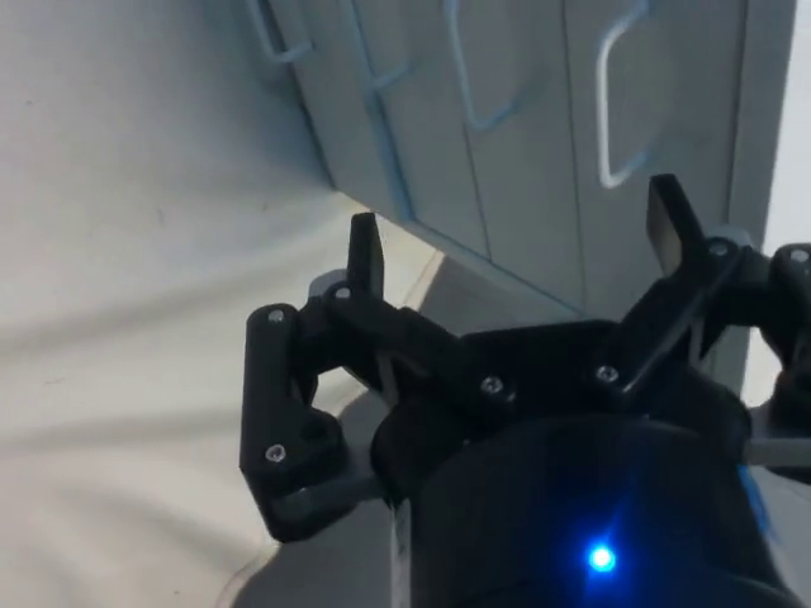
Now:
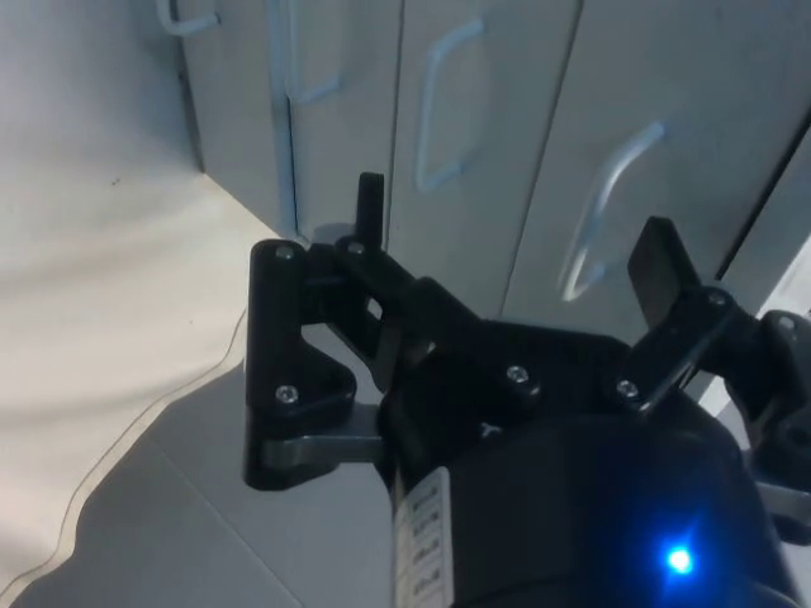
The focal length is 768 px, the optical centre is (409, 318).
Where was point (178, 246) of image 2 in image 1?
[325, 260]
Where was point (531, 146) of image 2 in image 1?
[557, 65]
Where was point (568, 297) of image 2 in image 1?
[606, 188]
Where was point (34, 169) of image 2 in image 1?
[196, 201]
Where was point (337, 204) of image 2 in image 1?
[435, 182]
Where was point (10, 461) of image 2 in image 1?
[214, 463]
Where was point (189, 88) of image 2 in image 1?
[311, 117]
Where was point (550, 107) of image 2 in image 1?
[560, 23]
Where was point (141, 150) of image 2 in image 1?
[279, 176]
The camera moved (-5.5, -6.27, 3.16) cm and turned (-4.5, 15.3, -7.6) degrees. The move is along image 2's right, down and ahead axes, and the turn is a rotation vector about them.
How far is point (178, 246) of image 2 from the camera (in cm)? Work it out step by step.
Match in image 1: (325, 260)
Lens distortion: small
With the camera's turn undone = (325, 260) rotated by (4.5, -15.3, 7.6) degrees = (118, 167)
Disparity in y = 167 - 246 = -79 px
Pixels from centre = 167 - 318 = -151 px
Depth = (focal length * move down - pixels from centre * move ahead) / disparity = (768 * (-6.27) - (-151) * 3.16) / (-79) = (-4815.36 - (-477.16)) / (-79) = -4338.2 / (-79) = 54.9 cm
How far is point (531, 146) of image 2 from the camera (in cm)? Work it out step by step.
Match in image 1: (557, 65)
Lens distortion: small
With the camera's turn undone = (557, 65) rotated by (4.5, -15.3, 7.6) degrees = (388, 11)
Disparity in x = 388 - 531 = -143 px
Pixels from centre = 388 - 409 = -21 px
Depth = (focal length * move right - pixels from centre * move ahead) / disparity = (768 * (-5.5) - (-21) * 3.16) / (-143) = (-4224 - (-66.36)) / (-143) = -4157.64 / (-143) = 29.1 cm
